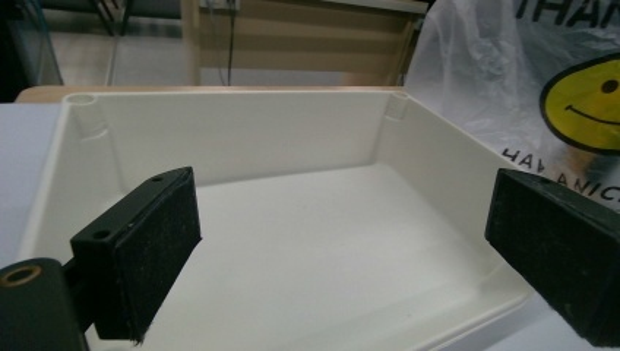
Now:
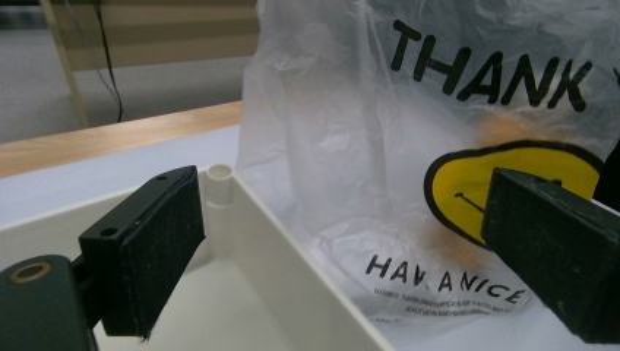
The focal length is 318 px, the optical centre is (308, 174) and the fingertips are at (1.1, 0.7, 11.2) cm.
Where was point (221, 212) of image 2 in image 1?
[394, 124]
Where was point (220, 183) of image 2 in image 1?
[401, 101]
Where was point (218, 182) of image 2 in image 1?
[401, 100]
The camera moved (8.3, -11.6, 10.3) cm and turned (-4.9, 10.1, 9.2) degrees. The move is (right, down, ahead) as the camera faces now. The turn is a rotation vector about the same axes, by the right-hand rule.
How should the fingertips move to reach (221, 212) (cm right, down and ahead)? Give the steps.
Match in image 1: (394, 124)
Lens distortion: small
Corrected for the turn = (394, 124) rotated by (4.9, -10.1, -9.2) degrees = (326, 89)
Parallax in y = 89 - 212 = -123 px
Pixels from centre = 89 - 174 = -85 px
Depth = (focal length * move down - pixels from centre * move ahead) / parallax = (318 * (-11.6) - (-85) * 10.3) / (-123) = (-3688.8 - (-875.5)) / (-123) = -2813.3 / (-123) = 22.9 cm
Right of the camera = (x - centre x) * depth / focal length = (221 - 308) * 22.9 / 318 = -6.3 cm
Down from the camera = (y - centre y) * depth / focal length = (212 - 174) * 22.9 / 318 = 2.7 cm
Offset = (right, down, depth) - fingertips = (-6.3, 2.7, 22.9) - (1.1, 0.7, 11.2) = (-7.4, 2.0, 11.7) cm
Is that point where the fingertips would close? no
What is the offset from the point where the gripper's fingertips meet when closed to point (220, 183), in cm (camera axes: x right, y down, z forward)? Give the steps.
Match in image 1: (401, 101)
Lens distortion: small
Corrected for the turn = (401, 101) rotated by (4.9, -10.1, -9.2) degrees = (330, 65)
Parallax in y = 65 - 183 = -118 px
Pixels from centre = 65 - 174 = -109 px
Depth = (focal length * move down - pixels from centre * move ahead) / parallax = (318 * (-11.6) - (-109) * 10.3) / (-118) = (-3688.8 - (-1122.7)) / (-118) = -2566.1 / (-118) = 21.7 cm
Right of the camera = (x - centre x) * depth / focal length = (220 - 308) * 21.7 / 318 = -6.0 cm
Down from the camera = (y - centre y) * depth / focal length = (183 - 174) * 21.7 / 318 = 0.6 cm
Offset = (right, down, depth) - fingertips = (-6.0, 0.6, 21.7) - (1.1, 0.7, 11.2) = (-7.1, -0.1, 10.5) cm
Is that point where the fingertips would close? no
